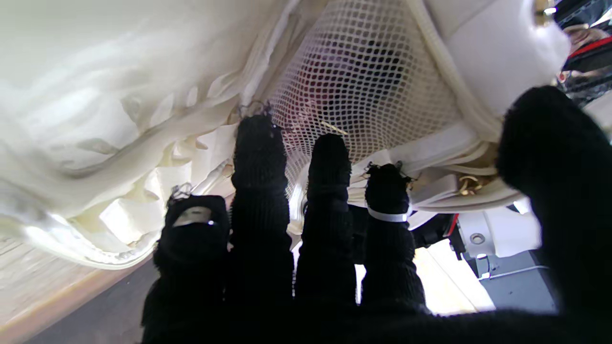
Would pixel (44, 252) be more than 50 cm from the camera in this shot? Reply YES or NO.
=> NO
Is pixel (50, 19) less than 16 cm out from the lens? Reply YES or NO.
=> YES
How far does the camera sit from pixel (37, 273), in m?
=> 0.259 m
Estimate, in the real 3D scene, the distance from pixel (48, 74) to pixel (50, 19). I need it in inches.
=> 0.9 in
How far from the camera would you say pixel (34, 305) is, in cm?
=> 36.4 cm
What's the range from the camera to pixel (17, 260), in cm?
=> 19.8 cm
